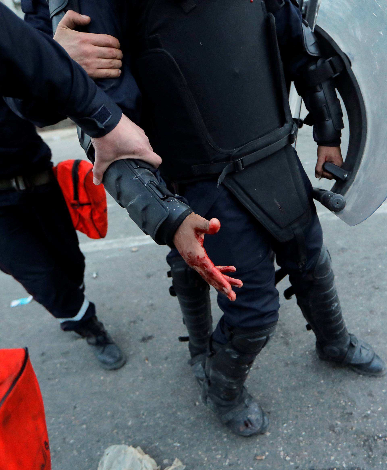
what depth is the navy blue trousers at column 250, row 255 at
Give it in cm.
173.2 cm
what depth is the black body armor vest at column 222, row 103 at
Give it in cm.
161.5 cm
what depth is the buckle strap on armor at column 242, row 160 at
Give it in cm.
164.8 cm
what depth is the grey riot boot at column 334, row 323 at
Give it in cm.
202.2 cm
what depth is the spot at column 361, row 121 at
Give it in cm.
182.8 cm
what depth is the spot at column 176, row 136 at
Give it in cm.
165.3 cm
